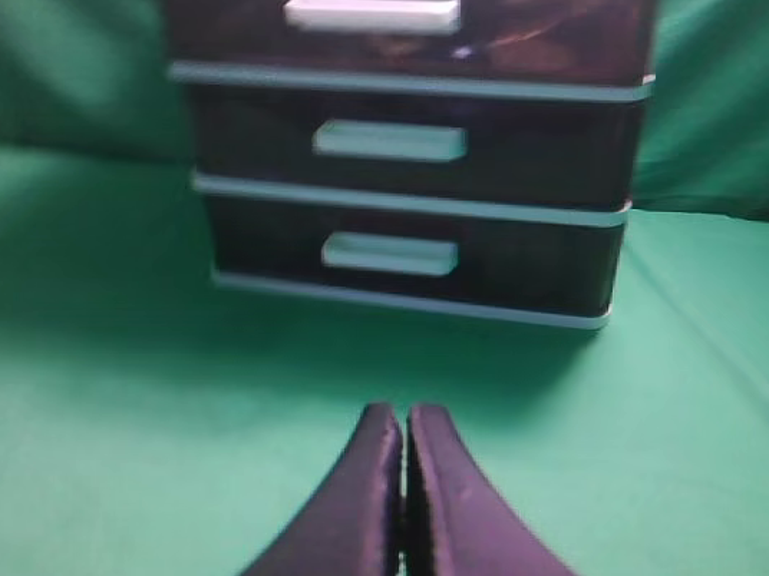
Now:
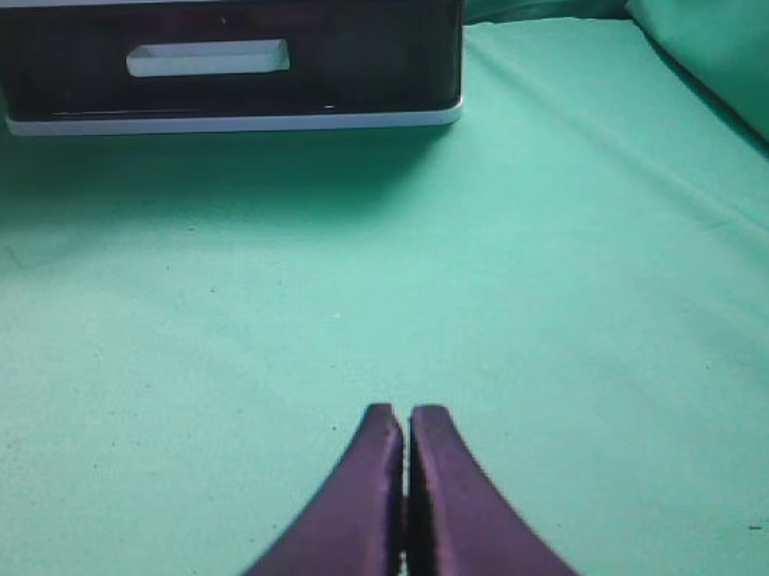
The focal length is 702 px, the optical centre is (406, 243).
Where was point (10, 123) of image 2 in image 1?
[214, 271]
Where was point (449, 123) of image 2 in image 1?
[597, 329]
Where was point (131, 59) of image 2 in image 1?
[325, 249]
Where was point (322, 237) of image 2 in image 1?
[471, 445]
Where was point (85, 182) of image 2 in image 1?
[272, 345]
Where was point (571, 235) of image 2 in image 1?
[707, 490]
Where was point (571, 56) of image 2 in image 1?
[721, 264]
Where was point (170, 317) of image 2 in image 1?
hidden
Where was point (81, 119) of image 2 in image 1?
[273, 280]
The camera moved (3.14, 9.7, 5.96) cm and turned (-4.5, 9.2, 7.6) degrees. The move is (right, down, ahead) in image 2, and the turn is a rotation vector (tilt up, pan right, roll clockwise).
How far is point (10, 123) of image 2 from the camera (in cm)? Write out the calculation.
Match in image 1: (214, 271)
Lens distortion: small
With the camera's turn undone = (214, 271) rotated by (4.5, -9.2, -7.6) degrees = (89, 250)
Shift in y = 250 - 123 = 127 px
Pixels from centre = 250 - 243 = 7 px
Depth = (focal length · move down - pixels from centre · move ahead) / shift = (702 · 9.7 - 7 · 5.96) / 127 = (6809.4 - 41.72) / 127 = 6767.68 / 127 = 53.3 cm
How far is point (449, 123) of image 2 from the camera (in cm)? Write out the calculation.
Match in image 1: (597, 329)
Lens distortion: small
With the camera's turn undone = (597, 329) rotated by (4.5, -9.2, -7.6) degrees = (485, 254)
Shift in y = 254 - 123 = 131 px
Pixels from centre = 254 - 243 = 11 px
Depth = (focal length · move down - pixels from centre · move ahead) / shift = (702 · 9.7 - 11 · 5.96) / 131 = (6809.4 - 65.56) / 131 = 6743.84 / 131 = 51.5 cm
